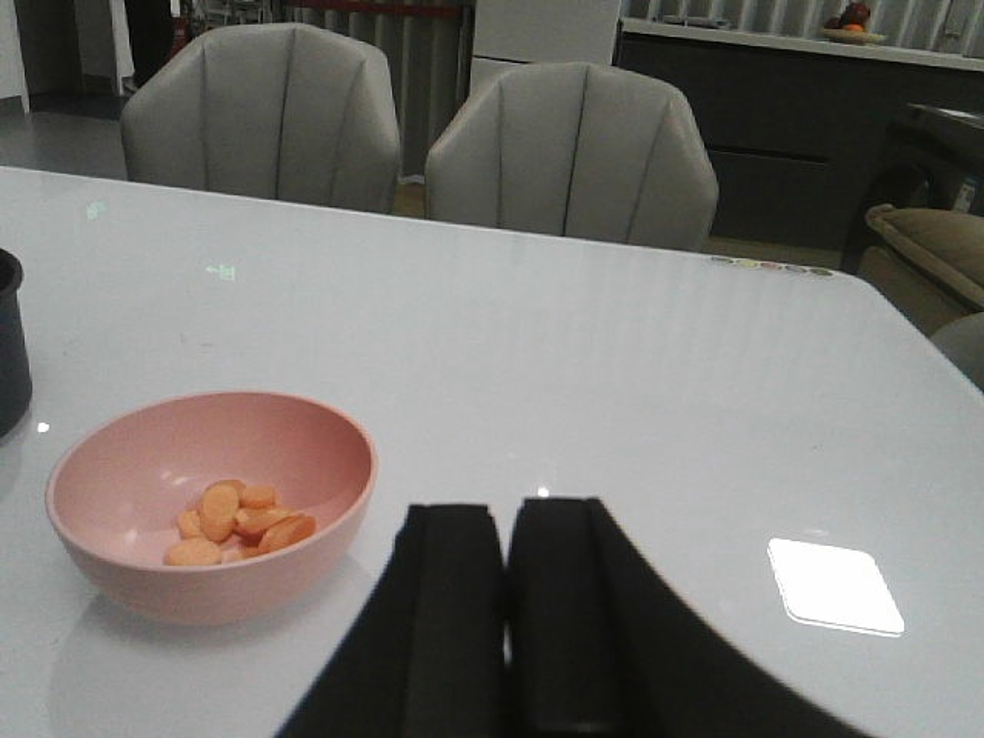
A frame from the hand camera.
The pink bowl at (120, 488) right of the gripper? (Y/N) N
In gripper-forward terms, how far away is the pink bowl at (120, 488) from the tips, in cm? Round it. 20
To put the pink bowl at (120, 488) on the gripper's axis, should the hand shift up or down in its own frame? down
